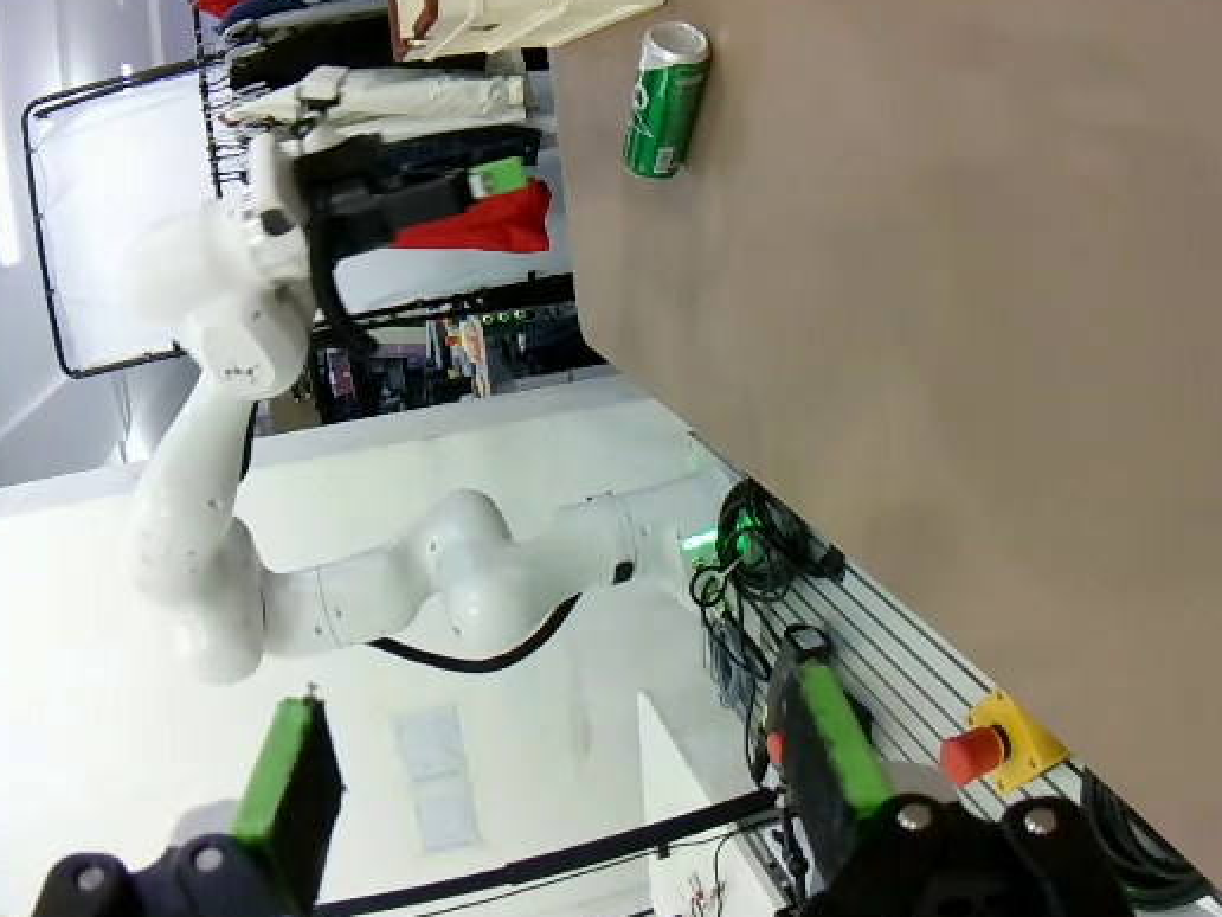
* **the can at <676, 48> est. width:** 5.3 centimetres.
